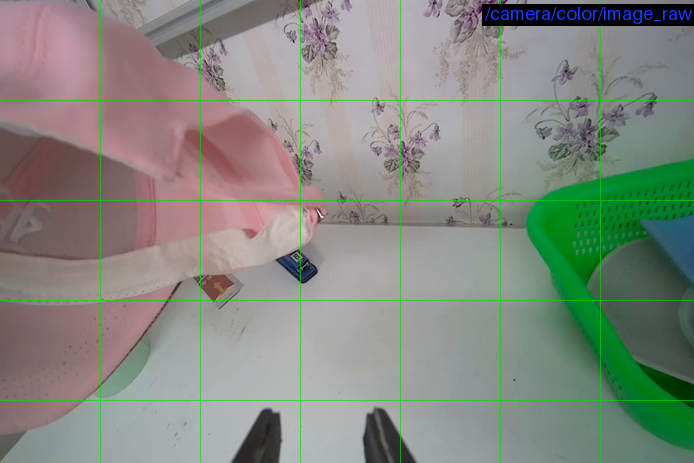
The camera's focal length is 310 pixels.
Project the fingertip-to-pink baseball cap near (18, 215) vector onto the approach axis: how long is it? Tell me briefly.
10.5 cm more.
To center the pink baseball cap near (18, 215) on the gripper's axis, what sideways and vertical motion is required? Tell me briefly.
17.7 cm to the left and 2.4 cm up, roughly.
